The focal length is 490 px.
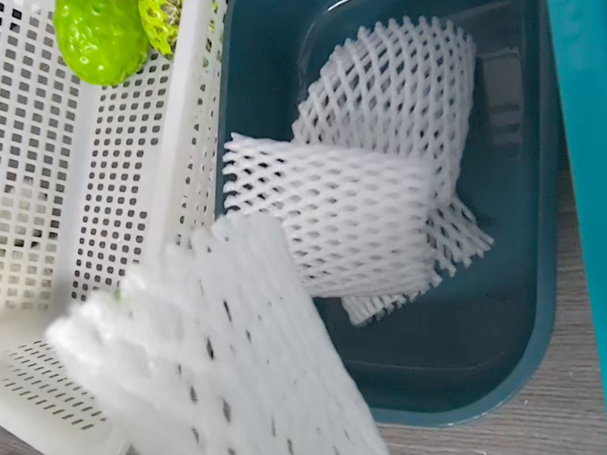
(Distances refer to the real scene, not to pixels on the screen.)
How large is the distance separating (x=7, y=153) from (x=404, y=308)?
34.0 cm

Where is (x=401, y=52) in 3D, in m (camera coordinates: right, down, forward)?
(0.045, -0.077, 0.255)

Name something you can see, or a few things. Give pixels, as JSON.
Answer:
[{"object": "foam net", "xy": [247, 421]}]

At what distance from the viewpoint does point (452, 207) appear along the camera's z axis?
0.262 metres

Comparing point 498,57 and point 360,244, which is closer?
point 360,244

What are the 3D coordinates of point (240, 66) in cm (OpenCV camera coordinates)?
(-3.7, -8.2, 28.4)

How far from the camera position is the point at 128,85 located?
0.421 m

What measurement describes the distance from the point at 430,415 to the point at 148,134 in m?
0.304

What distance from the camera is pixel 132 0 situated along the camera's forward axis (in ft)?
1.235

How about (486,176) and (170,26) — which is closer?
(486,176)

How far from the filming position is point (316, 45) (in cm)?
33.0

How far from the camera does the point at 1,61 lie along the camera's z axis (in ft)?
1.290

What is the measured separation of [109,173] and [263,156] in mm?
235

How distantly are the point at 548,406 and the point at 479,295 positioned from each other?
0.058 meters

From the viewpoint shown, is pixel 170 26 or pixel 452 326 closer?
pixel 452 326

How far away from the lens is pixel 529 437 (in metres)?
0.242

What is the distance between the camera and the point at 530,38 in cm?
27.2

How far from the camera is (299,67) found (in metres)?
0.327
